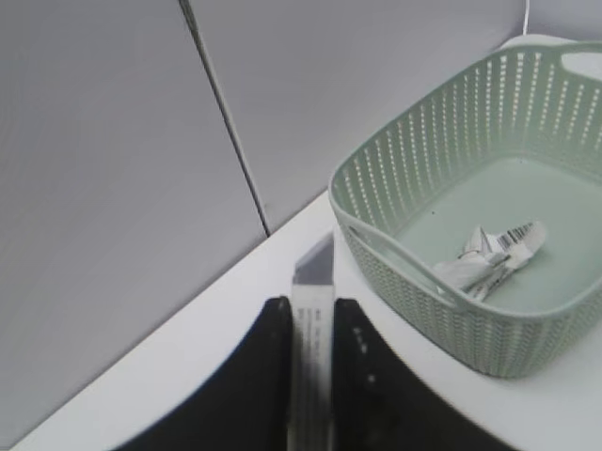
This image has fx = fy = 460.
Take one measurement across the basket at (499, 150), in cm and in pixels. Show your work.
True span ≈ 19.6 cm
Edge pixels: (465, 69), (465, 363)
Span in the image = 363 - 69 = 294 px
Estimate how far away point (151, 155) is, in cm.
28.0
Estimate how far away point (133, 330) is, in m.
0.324
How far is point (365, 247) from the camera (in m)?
0.257
